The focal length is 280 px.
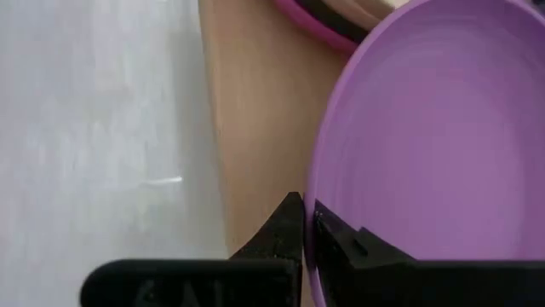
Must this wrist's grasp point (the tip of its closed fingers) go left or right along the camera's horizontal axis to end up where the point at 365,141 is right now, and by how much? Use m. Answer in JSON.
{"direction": "right", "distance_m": 0.031}

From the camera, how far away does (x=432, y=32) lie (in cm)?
13.0

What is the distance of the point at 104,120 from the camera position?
26.4cm

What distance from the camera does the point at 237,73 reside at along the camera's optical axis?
6.38 inches

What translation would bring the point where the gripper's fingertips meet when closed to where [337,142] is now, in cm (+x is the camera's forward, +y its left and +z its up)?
(0.7, -1.6, 2.3)

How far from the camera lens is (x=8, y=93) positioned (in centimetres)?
24.0

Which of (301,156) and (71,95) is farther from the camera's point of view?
(71,95)

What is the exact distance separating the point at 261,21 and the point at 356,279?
0.163 meters

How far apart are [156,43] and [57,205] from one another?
0.610 feet

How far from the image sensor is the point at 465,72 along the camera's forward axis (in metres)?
0.142

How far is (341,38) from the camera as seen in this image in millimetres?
167

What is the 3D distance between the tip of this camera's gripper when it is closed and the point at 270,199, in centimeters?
4.8

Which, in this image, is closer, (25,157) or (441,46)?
(441,46)

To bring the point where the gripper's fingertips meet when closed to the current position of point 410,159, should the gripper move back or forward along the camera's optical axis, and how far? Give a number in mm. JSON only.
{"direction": "forward", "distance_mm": 26}

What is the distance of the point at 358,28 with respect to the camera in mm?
158

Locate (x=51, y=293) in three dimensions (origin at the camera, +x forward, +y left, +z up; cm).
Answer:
(22.1, 18.0, -11.3)

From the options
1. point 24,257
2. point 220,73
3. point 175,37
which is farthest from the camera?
point 175,37

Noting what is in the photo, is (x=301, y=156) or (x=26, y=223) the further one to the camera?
(x=26, y=223)

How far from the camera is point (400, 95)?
0.130m

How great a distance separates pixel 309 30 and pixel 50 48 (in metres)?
0.250

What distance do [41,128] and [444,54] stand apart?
12.30 inches

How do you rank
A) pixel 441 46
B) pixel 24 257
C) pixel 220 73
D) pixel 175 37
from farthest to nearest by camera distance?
pixel 175 37, pixel 24 257, pixel 220 73, pixel 441 46

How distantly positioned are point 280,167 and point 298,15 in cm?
9.2

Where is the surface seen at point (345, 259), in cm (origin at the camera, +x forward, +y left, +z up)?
(6.0, -1.6, -2.3)

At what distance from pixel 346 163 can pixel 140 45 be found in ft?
0.896

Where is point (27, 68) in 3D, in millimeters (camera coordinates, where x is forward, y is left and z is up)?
(249, 224, 78)

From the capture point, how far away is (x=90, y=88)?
26.5 centimetres
